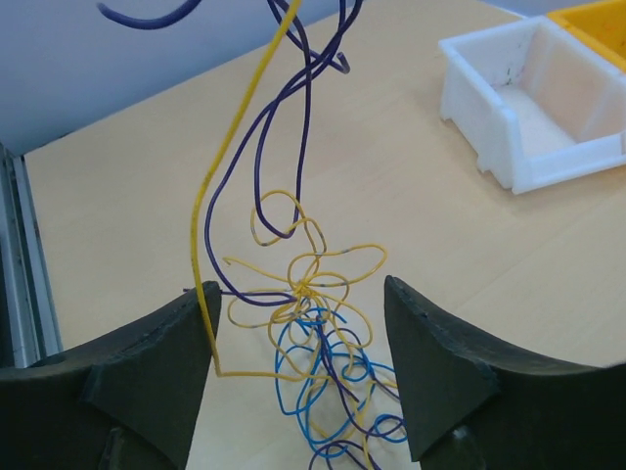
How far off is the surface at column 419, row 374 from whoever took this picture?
That's 100 millimetres.

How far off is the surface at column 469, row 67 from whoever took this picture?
That's 373 millimetres.

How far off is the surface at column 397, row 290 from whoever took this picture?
That's 127 millimetres.

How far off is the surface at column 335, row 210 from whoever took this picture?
That's 392 millimetres.

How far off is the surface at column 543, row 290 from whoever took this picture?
That's 312 millimetres.

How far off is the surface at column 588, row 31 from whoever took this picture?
That's 426 millimetres.

